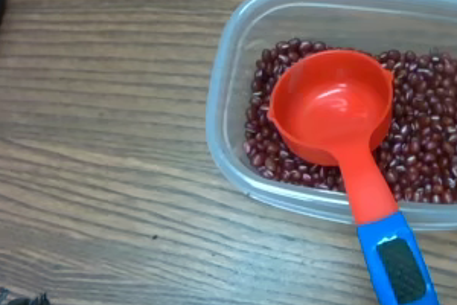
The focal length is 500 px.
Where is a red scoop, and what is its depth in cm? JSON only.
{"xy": [331, 93], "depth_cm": 28.3}
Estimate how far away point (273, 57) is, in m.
0.289
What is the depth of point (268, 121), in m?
0.278
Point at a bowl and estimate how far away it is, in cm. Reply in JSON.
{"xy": [369, 17], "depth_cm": 26.7}
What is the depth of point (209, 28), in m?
0.338
